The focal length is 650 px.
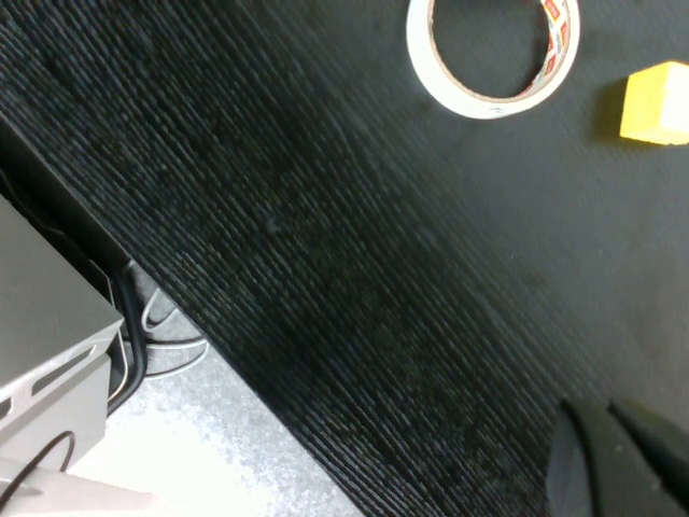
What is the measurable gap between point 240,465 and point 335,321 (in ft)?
3.307

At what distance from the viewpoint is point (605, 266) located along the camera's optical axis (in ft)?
1.351

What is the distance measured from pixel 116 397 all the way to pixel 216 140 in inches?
36.83

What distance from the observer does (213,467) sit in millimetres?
1281

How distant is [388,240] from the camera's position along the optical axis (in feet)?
1.214

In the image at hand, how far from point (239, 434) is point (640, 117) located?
41.25 inches

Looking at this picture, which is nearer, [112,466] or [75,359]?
[75,359]

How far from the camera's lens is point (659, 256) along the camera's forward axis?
1.381 feet

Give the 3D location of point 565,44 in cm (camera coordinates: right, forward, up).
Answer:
(13.3, 37.9, 12.8)

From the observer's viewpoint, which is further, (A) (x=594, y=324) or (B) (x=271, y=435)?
(B) (x=271, y=435)

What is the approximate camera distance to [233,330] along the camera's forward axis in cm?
35.4

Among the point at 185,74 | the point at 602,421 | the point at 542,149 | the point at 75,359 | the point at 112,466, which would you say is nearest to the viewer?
the point at 602,421

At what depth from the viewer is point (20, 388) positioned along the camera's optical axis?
0.714 meters

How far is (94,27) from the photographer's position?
0.324 m

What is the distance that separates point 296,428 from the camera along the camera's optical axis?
372 mm

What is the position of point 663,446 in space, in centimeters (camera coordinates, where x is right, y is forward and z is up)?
(4.7, 9.4, -2.6)

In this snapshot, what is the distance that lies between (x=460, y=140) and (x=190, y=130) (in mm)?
154

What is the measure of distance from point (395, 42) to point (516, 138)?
92 millimetres

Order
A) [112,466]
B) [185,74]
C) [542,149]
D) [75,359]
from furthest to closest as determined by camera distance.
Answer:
[112,466], [75,359], [542,149], [185,74]

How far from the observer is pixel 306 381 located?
14.48 inches

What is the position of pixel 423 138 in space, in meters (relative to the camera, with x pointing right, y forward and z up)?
(0.050, 0.373, 0.073)

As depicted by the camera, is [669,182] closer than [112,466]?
Yes

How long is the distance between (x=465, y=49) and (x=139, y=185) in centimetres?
20.1
